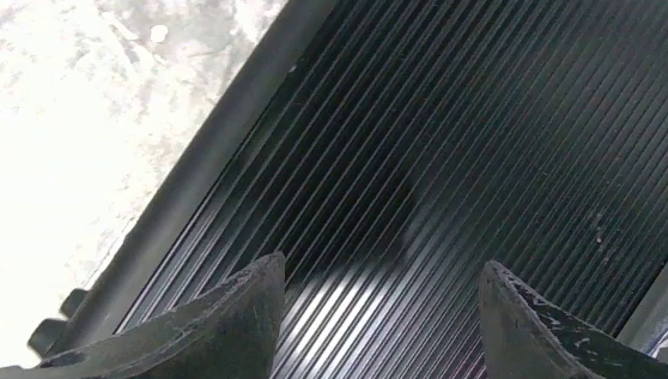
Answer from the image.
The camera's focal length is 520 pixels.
**Question:** What's the depth to the case @ column 495, row 97? Tell me briefly.
**Answer:** It's 7.6 inches away.

**Question:** Work out whether the spot at column 250, row 275 or the spot at column 643, row 79 is the more distant one. Tell me briefly.
**Answer:** The spot at column 643, row 79 is deeper.

**Question:** So how far away from us is the spot at column 508, row 77 in this picture? Tell me briefly.
**Answer:** Roughly 7.6 inches from the viewpoint.

**Question:** please estimate depth for the spot at column 31, row 142
Tell me briefly.
**Answer:** 9.2 inches, roughly.

**Question:** Which is farther from the spot the photo was taken from, the spot at column 20, row 181 or the spot at column 437, row 284? Tell me briefly.
**Answer:** I'd go with the spot at column 20, row 181.

**Question:** Give me the depth of the spot at column 206, row 125. Tell me briefly.
**Answer:** Close to 7.3 inches.

**Question:** how far apart the spot at column 20, row 181 and the case @ column 495, row 97
Tell me briefly.
**Answer:** Best guess: 7.8 inches.

**Question:** Roughly how far is the spot at column 643, row 79 from the spot at column 206, row 125 in the actual scene? Tell me briefly.
**Answer:** Somewhere around 6.8 inches.

